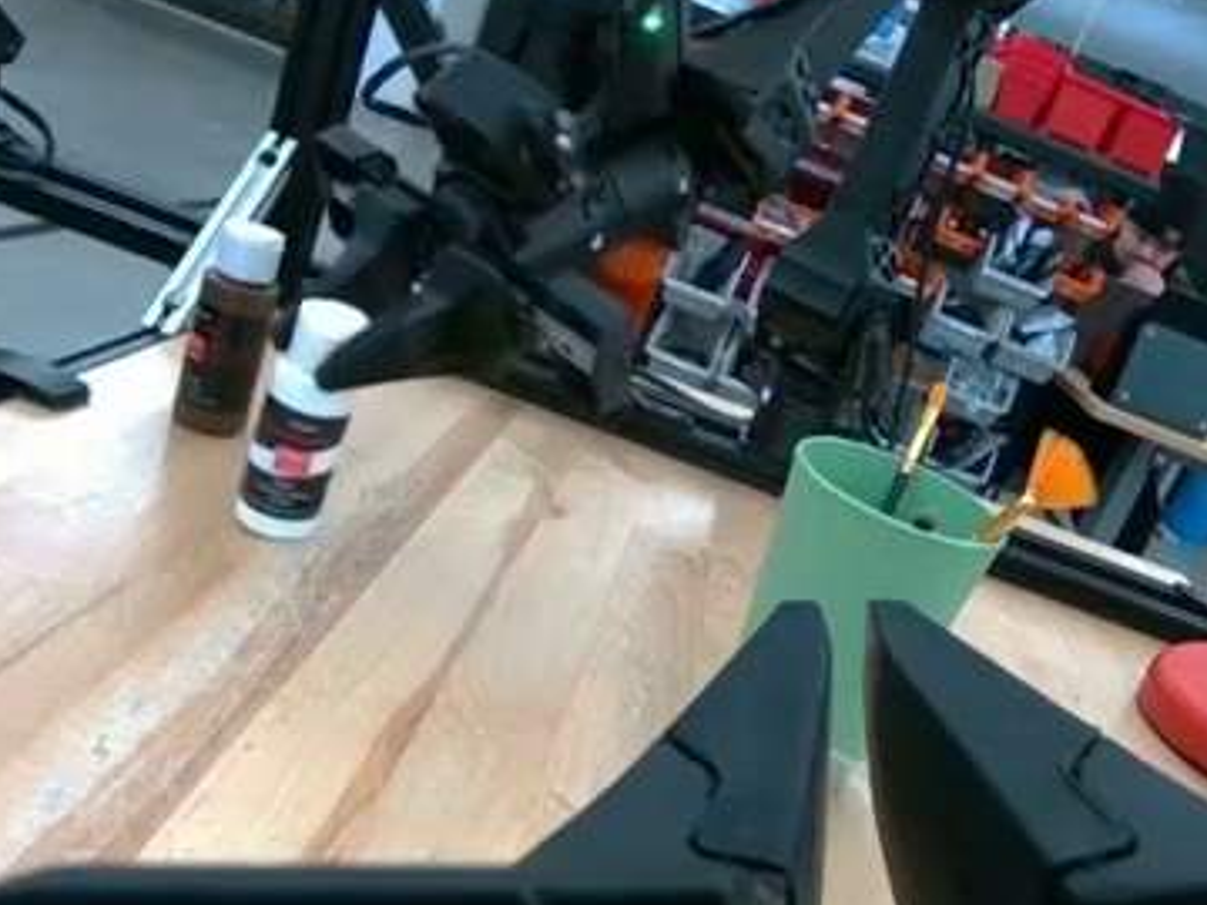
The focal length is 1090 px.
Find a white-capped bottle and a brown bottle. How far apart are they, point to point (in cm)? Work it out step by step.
White-capped bottle: at (290, 427), depth ≈ 43.0 cm
Brown bottle: at (233, 326), depth ≈ 49.8 cm
Difference in the image plane ≈ 7.3 cm
Depth difference = 49.8 - 43.0 = 6.8 cm
Straight-line distance = √(difference in the image plane² + depth difference²) = √(7.3² + 6.8²) = 10.0 cm
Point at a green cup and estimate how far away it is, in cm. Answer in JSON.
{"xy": [883, 574], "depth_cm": 38.8}
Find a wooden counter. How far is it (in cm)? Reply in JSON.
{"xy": [58, 685], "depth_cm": 33.1}
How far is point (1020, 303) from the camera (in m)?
2.251
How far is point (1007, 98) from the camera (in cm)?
215.2
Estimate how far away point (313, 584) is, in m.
0.433
